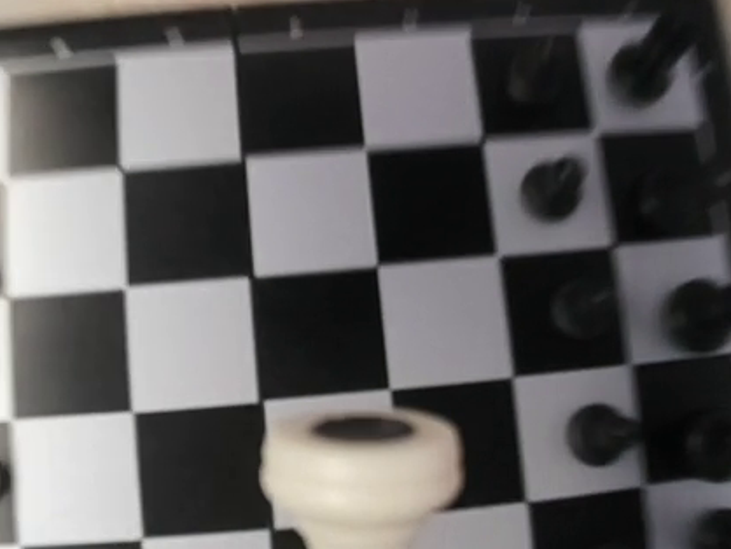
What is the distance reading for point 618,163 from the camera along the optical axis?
237 mm

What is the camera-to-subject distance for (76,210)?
0.225 meters

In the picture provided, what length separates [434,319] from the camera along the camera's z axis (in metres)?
0.227

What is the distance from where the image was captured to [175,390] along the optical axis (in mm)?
219

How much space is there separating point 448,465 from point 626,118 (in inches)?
7.14

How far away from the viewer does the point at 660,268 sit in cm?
23.3

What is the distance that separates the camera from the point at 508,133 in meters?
0.236

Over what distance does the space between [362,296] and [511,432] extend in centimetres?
5.1

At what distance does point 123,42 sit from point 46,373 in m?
0.091

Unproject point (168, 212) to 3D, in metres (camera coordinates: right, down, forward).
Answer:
(-0.051, -0.016, 0.227)

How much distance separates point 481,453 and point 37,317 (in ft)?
0.387

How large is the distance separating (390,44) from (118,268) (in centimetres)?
9.4

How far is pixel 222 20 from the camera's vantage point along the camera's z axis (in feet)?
0.776

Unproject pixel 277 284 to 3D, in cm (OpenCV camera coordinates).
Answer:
(-2.2, 0.2, 22.5)

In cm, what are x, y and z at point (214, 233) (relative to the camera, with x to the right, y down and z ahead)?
(-3.9, -1.0, 22.6)

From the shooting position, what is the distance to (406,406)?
0.729 ft

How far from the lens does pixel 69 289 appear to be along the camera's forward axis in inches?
8.73

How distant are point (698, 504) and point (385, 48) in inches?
5.81
